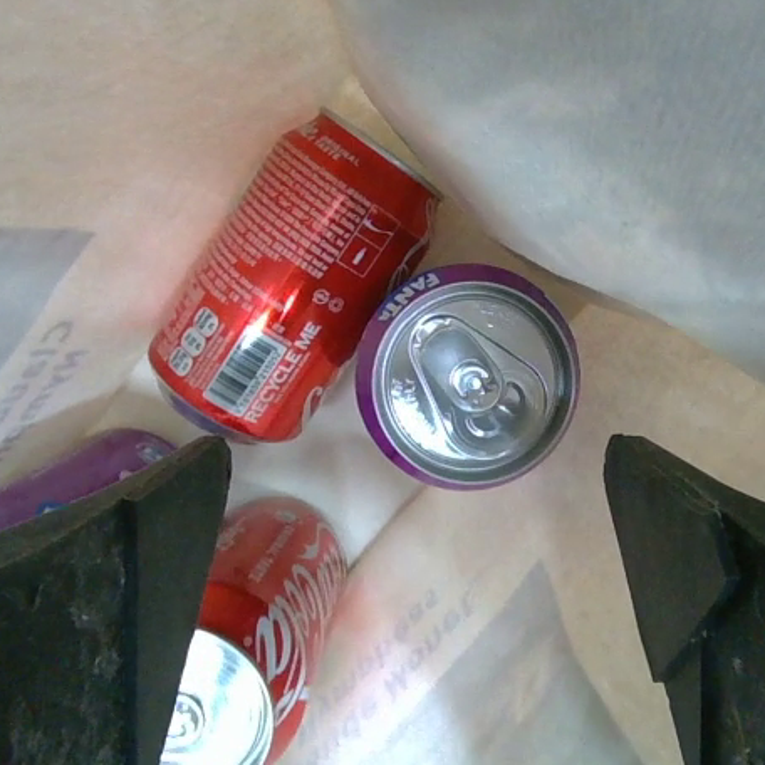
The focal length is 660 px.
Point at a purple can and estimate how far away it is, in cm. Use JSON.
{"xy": [468, 354], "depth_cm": 17.6}
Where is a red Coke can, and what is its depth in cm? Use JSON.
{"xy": [279, 571], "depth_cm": 21.8}
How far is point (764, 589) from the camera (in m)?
0.079
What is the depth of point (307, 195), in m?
0.207
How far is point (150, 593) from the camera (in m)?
0.108
